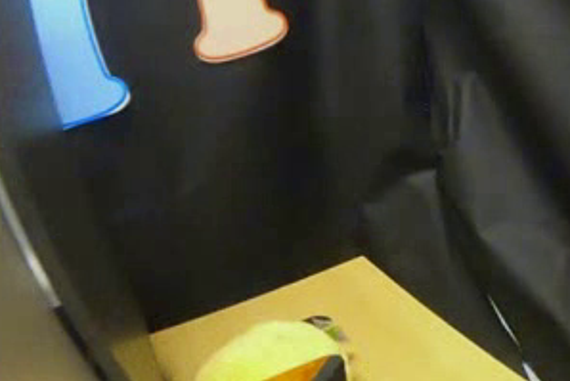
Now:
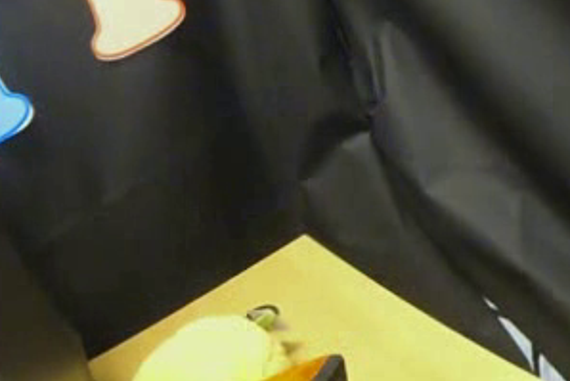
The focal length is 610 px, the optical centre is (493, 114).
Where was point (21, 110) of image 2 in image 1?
[119, 93]
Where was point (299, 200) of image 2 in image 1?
[358, 221]
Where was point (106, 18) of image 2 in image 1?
[212, 21]
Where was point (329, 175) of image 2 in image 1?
[391, 203]
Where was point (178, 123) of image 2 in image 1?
[259, 132]
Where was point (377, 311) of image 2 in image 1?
[425, 333]
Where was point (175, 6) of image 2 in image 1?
[279, 22]
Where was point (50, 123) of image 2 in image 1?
[142, 111]
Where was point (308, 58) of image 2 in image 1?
[392, 91]
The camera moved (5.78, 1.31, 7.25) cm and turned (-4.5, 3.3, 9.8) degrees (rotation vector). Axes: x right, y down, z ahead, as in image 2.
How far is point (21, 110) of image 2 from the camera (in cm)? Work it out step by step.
Same point in image 1: (119, 93)
Lens distortion: too large to triangulate
Depth by eye: about 65.0 cm
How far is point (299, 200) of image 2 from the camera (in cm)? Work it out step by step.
Same point in image 1: (358, 221)
Lens distortion: too large to triangulate
Depth by eye: about 106.2 cm
